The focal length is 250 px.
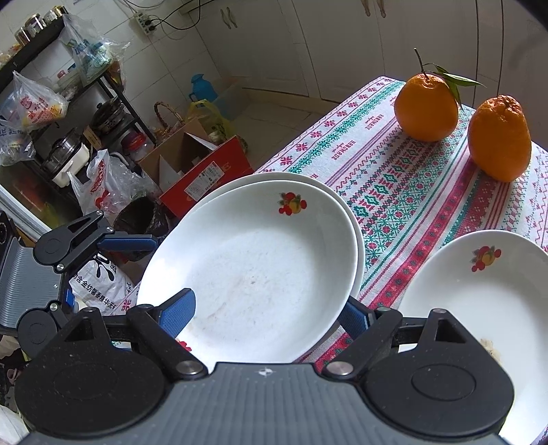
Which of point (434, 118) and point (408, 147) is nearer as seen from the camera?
point (434, 118)

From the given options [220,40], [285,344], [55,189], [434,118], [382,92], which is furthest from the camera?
[220,40]

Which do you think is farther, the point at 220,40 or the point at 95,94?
the point at 220,40

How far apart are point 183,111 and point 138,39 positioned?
614mm

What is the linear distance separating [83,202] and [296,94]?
1256mm

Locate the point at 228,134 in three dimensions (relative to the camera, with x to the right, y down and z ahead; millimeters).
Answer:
(-176, -483, 1153)

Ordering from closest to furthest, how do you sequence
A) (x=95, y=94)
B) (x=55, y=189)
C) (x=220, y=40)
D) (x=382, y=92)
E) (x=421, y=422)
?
1. (x=421, y=422)
2. (x=382, y=92)
3. (x=55, y=189)
4. (x=95, y=94)
5. (x=220, y=40)

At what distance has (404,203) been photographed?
0.719 feet

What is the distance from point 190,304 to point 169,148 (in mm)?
957

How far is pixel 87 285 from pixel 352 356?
844 mm

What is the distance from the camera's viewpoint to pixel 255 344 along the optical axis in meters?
0.152

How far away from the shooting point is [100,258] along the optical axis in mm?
727

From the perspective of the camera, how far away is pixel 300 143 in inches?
12.19

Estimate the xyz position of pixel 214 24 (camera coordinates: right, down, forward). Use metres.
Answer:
(-0.305, -1.268, 1.125)

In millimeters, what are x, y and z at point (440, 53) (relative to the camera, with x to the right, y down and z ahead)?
(586, -606, 533)

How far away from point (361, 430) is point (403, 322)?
5.9 centimetres

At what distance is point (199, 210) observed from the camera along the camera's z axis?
22.3 cm

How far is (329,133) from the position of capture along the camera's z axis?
0.986ft

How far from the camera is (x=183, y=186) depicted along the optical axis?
0.737 m

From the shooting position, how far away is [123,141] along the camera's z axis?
1.272 metres

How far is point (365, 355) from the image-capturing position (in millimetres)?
61

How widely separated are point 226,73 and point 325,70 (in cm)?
83.9

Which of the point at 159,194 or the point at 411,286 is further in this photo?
the point at 159,194
